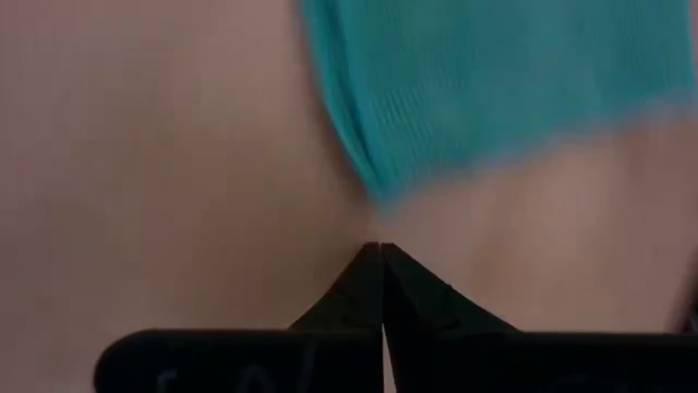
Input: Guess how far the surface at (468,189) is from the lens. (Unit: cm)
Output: 11.1
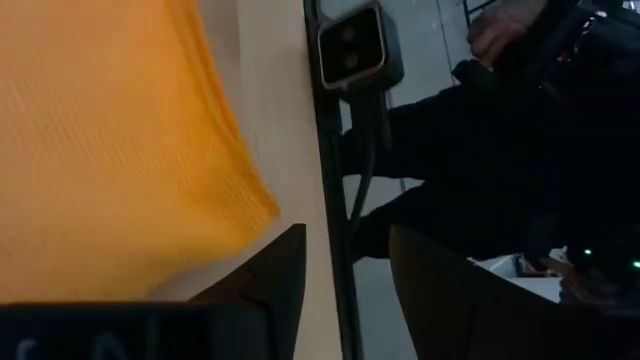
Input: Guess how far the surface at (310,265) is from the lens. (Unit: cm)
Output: 17.3
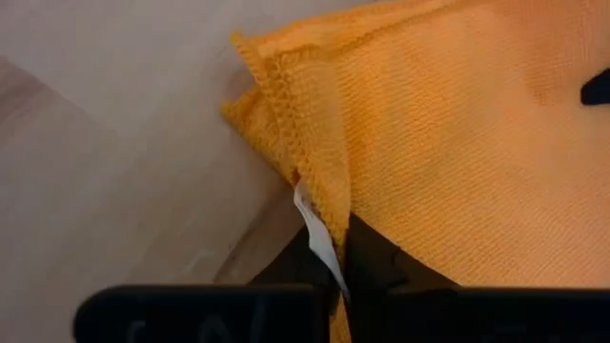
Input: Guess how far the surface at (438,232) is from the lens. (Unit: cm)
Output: 10.8
